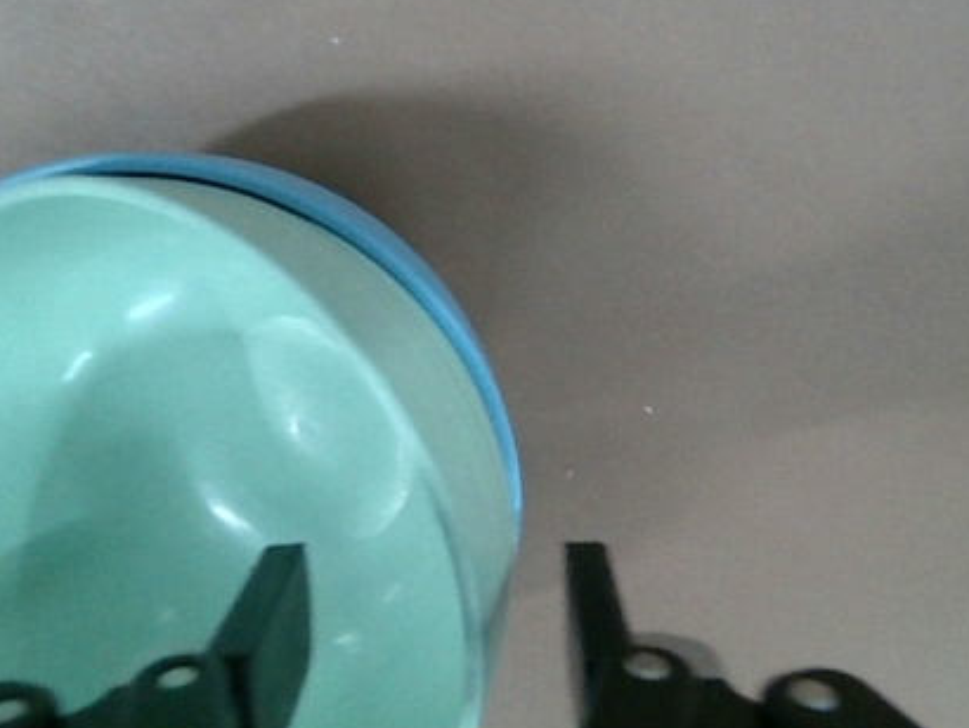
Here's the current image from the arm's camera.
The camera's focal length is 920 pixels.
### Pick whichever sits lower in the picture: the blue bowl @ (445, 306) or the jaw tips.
the jaw tips

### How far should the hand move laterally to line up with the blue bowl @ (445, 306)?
right: 0.2cm

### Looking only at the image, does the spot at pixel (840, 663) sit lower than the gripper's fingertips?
yes

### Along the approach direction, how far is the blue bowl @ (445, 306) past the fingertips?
around 0.5cm

